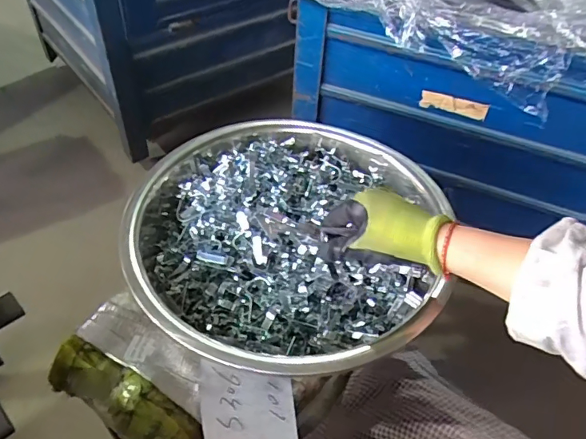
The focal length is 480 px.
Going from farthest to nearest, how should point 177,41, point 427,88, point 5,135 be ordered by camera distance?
point 5,135, point 177,41, point 427,88

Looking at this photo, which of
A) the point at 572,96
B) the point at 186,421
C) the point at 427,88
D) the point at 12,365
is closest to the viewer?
the point at 186,421

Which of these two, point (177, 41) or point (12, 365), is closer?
point (12, 365)

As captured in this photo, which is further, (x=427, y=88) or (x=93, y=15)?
(x=93, y=15)

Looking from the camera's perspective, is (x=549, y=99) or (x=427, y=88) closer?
(x=549, y=99)

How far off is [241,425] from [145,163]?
1.339 metres

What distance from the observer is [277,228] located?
22.52 inches

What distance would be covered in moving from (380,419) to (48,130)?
1765 millimetres

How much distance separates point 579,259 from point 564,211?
719mm

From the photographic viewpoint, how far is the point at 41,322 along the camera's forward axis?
3.801ft

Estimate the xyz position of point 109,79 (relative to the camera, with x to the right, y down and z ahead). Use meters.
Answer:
(-0.547, -0.416, 1.408)

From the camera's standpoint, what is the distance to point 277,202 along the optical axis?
23.78 inches

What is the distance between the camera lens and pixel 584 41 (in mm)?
816

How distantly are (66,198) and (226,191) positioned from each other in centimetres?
119.5

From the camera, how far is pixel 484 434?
513 millimetres

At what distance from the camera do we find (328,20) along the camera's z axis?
91.7 cm

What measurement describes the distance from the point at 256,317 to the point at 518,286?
268mm

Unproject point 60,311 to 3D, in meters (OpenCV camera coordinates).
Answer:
(-0.585, 0.232, 1.187)

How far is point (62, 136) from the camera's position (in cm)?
180.9

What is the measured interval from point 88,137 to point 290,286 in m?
1.494

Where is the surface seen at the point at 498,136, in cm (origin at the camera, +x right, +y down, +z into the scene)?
(40.2, -16.2, 94.9)

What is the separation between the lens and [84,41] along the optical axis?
1446 mm

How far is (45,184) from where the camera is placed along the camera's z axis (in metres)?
1.625
